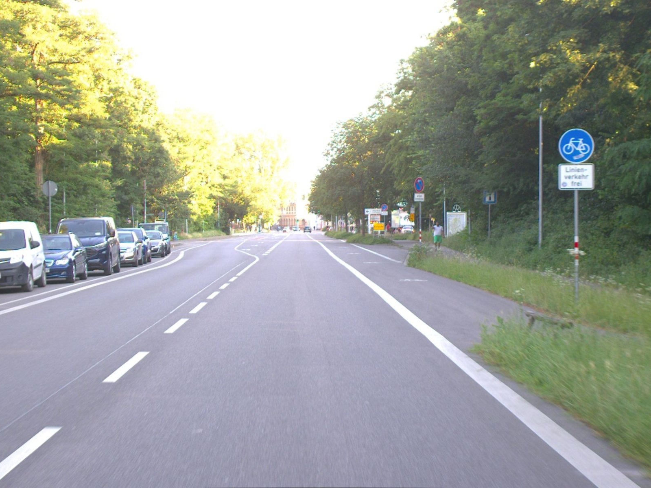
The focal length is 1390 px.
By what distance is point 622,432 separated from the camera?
9535 mm

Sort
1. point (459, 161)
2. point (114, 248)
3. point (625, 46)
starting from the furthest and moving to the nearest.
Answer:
point (459, 161) > point (114, 248) > point (625, 46)

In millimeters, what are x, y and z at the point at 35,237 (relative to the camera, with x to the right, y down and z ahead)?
(-7649, -161, 36747)

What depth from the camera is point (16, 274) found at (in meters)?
34.5

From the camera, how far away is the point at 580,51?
3964 cm

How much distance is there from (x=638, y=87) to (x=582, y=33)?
87.5 inches

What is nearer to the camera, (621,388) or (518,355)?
(621,388)

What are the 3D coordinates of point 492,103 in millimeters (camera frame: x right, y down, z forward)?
(7778, -6543, 65204)

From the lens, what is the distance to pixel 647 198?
1656 inches

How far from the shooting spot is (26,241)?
115ft

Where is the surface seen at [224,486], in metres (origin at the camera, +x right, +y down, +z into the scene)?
(-0.56, 1.34, 7.76)

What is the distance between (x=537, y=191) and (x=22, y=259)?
33.2 metres

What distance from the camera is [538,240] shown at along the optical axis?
53262 millimetres

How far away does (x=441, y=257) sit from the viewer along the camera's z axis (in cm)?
4718

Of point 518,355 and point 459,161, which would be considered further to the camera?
point 459,161

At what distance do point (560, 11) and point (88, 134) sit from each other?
133 feet

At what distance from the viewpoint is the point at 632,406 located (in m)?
9.55

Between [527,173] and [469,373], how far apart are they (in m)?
49.2

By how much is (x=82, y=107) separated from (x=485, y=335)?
6290 centimetres

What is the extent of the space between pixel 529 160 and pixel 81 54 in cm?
2804

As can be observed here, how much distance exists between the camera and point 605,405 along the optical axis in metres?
10.5

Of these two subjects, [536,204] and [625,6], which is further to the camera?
[536,204]

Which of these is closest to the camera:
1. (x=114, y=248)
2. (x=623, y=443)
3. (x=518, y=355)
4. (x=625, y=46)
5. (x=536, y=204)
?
(x=623, y=443)
